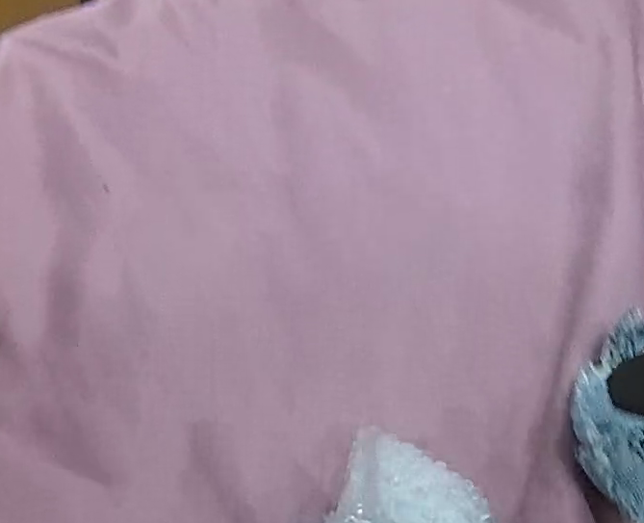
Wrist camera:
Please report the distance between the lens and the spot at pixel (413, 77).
27.0 cm.
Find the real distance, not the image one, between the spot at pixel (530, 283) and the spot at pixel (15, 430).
Best guess: 16.4 cm.
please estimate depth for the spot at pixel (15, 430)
Close to 17.6 cm.
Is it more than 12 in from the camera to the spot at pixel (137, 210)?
nope
